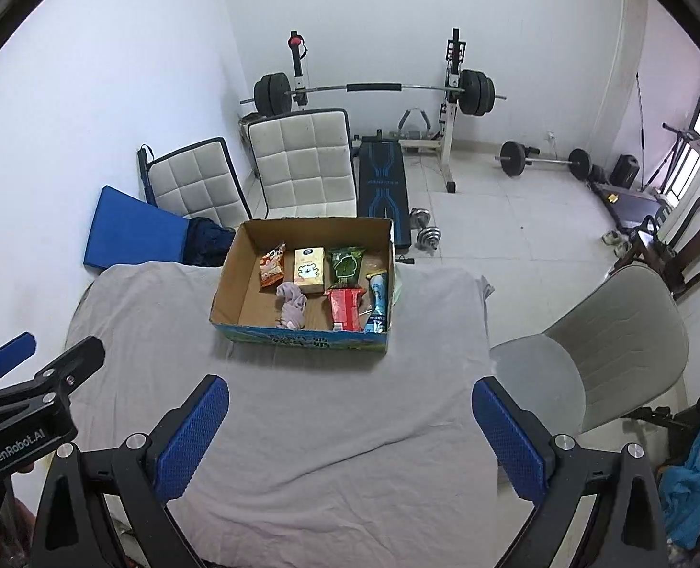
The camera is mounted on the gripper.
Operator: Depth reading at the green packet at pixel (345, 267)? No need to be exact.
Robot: 0.60 meters.
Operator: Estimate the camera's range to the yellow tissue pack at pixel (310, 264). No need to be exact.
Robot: 0.61 meters.
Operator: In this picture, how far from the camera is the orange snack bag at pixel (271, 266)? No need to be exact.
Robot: 0.61 meters.
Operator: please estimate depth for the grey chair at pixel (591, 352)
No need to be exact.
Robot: 0.67 meters.
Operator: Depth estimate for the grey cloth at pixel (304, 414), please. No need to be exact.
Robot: 0.49 meters.
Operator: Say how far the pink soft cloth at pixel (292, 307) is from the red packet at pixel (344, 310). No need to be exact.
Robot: 0.10 meters.
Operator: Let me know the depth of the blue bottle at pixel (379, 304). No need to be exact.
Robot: 0.56 meters.
